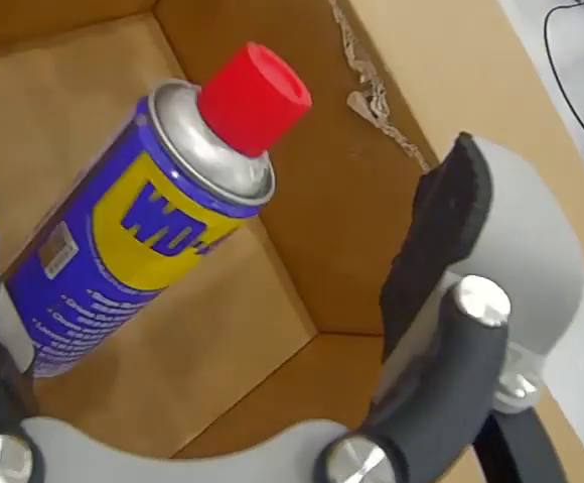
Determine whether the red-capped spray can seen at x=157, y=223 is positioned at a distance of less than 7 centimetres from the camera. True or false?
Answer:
false
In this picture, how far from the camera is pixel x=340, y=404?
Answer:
29.8 centimetres
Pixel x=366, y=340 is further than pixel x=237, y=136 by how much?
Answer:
19.2 centimetres
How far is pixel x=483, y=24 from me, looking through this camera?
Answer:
31.1 centimetres
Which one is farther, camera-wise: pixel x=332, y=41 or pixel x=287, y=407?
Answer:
pixel x=287, y=407
